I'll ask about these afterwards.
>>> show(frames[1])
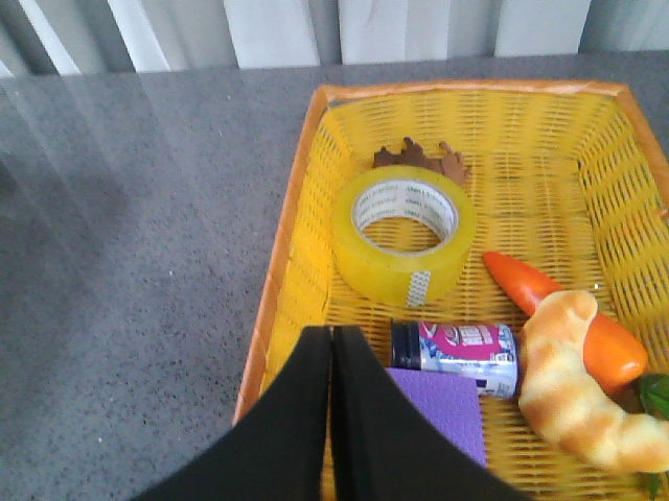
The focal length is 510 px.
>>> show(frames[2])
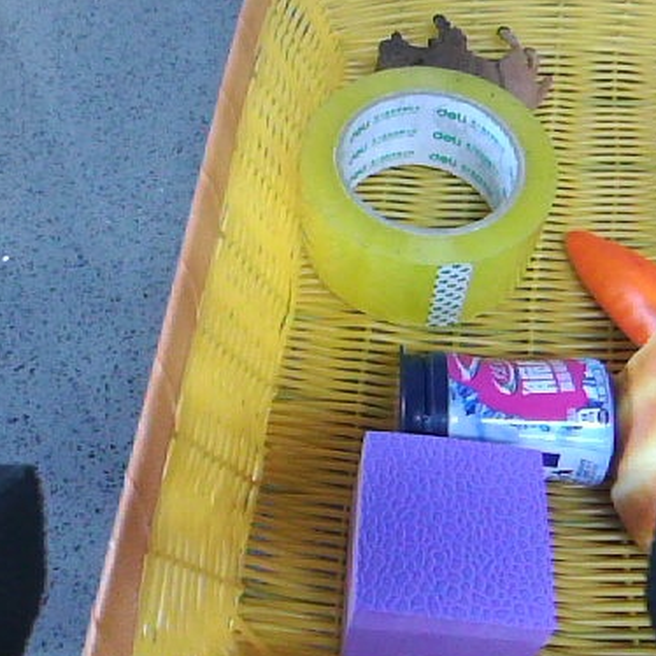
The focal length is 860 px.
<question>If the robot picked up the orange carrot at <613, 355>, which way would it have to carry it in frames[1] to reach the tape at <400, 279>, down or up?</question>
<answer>up</answer>
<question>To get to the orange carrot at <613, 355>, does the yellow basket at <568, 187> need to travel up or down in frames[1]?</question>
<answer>down</answer>
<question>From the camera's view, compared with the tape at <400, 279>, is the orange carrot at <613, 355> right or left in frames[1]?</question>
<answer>right</answer>
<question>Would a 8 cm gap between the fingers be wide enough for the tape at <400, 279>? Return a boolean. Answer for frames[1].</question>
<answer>false</answer>
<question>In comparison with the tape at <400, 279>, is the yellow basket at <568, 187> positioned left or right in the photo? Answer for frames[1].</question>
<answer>right</answer>
